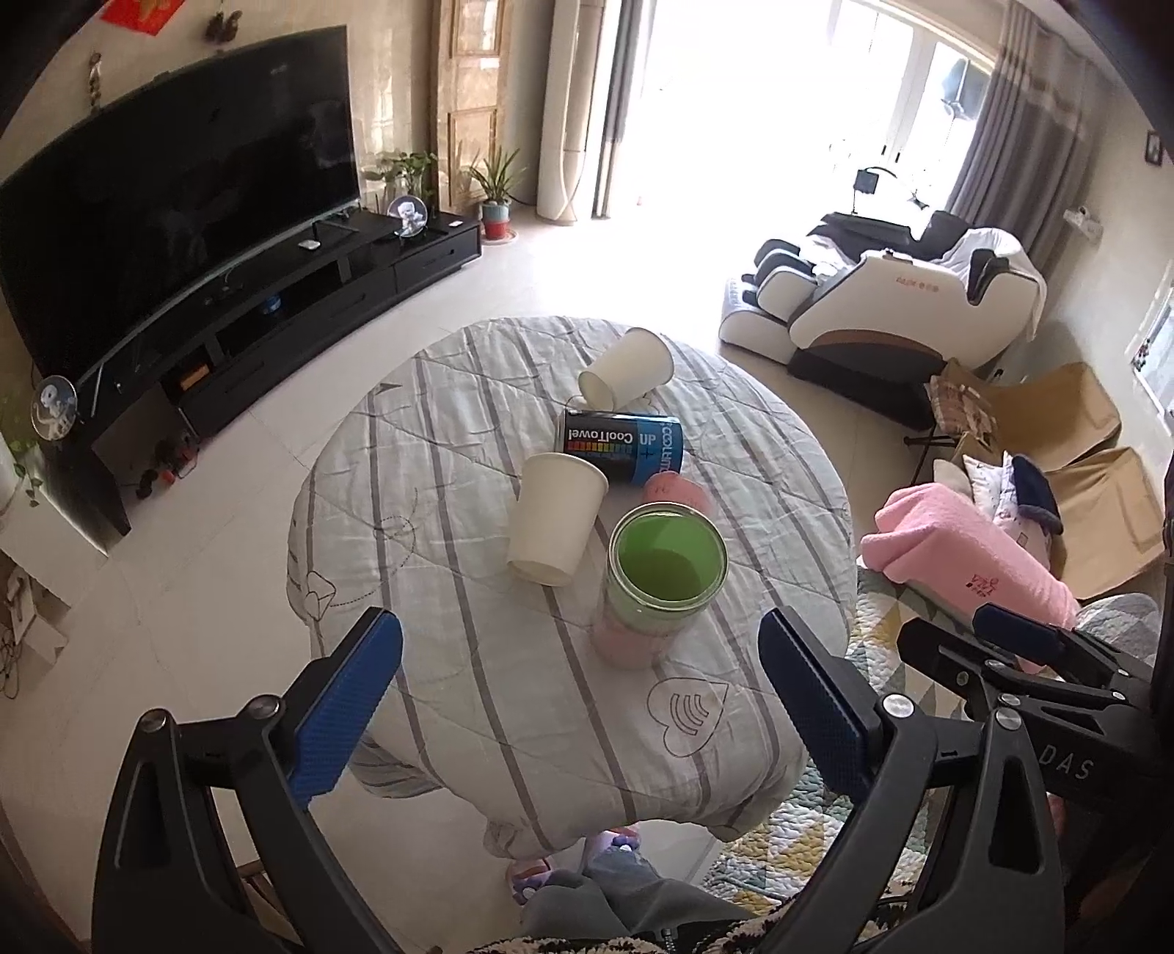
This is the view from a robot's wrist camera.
If you read the photo like a line of Hebrew text, does the TV stand at <234, 339> come after or before the middle?

After

If the TV stand at <234, 339> is the target, which direction of camera turn would correct the aim, right or left?

Left

